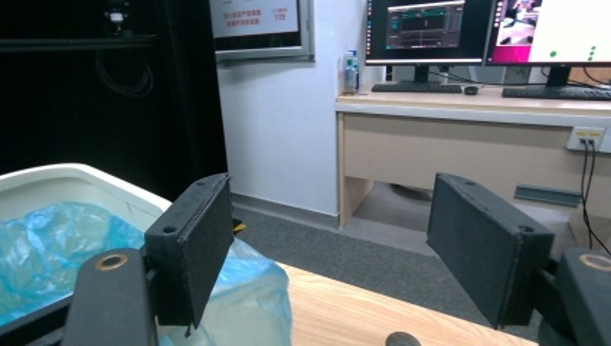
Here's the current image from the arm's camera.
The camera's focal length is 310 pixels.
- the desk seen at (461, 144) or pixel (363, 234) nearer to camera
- The desk seen at (461, 144).
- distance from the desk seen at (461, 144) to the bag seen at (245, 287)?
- Approx. 1.36 m.
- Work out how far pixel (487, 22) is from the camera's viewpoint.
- Approx. 1.42 m.
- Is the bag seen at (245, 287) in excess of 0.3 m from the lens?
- No.
